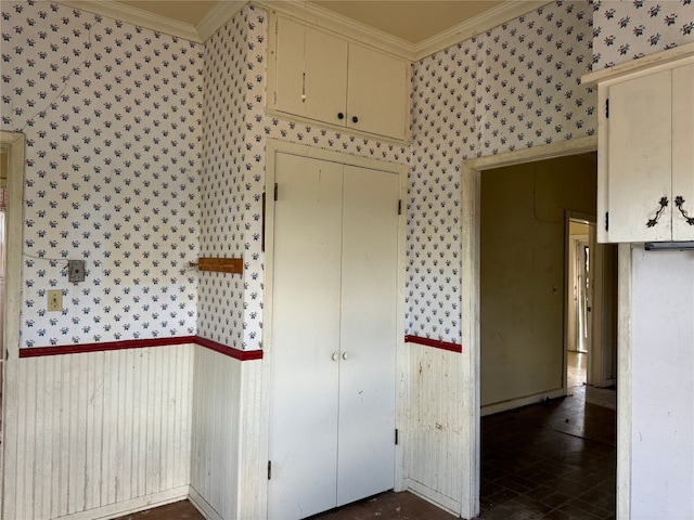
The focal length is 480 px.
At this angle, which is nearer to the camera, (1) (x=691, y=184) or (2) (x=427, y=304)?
(1) (x=691, y=184)

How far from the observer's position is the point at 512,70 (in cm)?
254

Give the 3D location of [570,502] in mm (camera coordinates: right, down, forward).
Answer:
(1381, 1495, 2934)

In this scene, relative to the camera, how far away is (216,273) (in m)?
2.70

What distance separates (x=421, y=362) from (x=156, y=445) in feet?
5.43

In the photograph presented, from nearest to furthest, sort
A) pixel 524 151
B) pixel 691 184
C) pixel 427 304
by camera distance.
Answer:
pixel 691 184, pixel 524 151, pixel 427 304

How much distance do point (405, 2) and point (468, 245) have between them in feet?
4.45

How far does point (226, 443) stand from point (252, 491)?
275 millimetres

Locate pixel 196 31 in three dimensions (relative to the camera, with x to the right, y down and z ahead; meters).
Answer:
(-0.90, -1.37, 2.85)

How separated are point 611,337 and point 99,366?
5529mm

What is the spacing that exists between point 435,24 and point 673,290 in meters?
1.93

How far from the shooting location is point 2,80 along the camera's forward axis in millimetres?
2348

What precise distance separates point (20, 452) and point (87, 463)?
33cm

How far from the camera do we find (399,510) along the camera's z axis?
2.78 meters

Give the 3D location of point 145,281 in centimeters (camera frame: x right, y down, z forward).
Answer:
(-116, 12, 275)

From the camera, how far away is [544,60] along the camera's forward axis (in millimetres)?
2400

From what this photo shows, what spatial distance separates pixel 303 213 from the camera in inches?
104

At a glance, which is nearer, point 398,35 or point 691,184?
point 691,184

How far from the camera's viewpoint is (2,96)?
2.35 meters

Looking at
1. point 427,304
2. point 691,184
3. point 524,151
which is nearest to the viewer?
point 691,184

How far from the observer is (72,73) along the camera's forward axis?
2525 millimetres

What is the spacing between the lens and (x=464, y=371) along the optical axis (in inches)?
108
